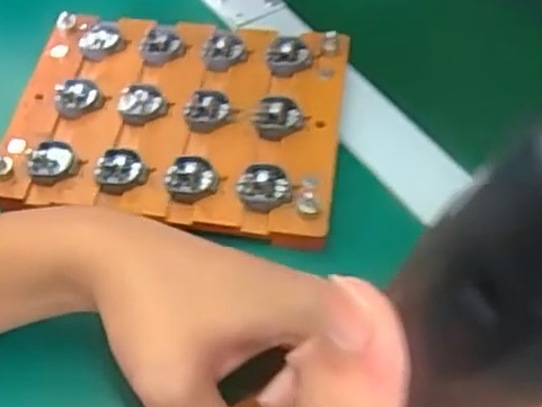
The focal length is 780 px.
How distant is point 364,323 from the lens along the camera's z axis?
0.551ft

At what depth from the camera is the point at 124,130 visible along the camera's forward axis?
44.7 centimetres

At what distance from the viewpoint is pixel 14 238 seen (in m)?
0.322

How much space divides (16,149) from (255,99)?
14.2 centimetres

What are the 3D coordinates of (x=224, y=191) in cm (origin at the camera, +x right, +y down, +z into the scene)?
(-2.6, -0.8, 41.4)

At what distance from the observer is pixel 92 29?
48.7 cm

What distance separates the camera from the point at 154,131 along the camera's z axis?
445 millimetres

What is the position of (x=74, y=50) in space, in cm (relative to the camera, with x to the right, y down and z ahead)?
(-12.7, -9.9, 48.5)

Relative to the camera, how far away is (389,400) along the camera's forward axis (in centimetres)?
17.4

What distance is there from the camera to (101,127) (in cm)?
45.0

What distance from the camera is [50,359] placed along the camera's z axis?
400 mm

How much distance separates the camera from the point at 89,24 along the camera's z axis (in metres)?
0.491

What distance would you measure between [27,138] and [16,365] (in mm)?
128

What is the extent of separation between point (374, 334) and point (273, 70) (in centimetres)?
31.7

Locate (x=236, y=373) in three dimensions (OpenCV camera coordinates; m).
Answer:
(-0.015, 0.065, 0.310)

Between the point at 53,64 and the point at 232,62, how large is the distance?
4.51 inches
